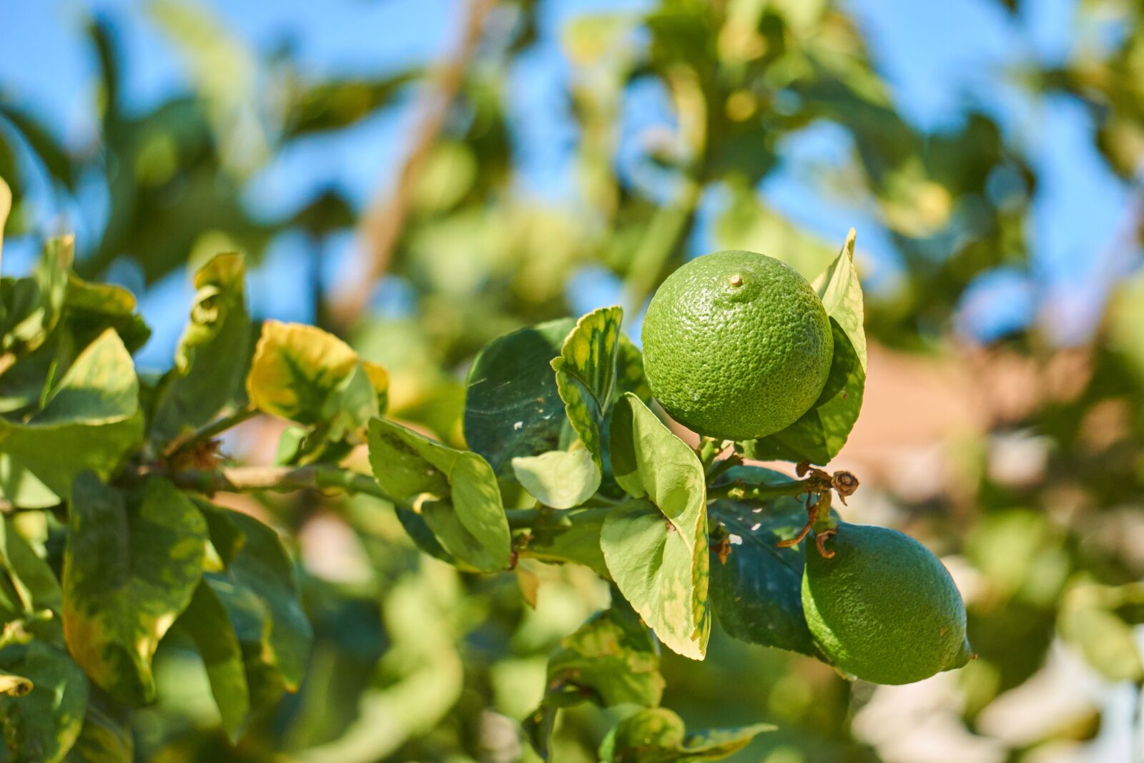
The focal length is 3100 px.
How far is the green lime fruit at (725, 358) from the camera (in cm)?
81.5
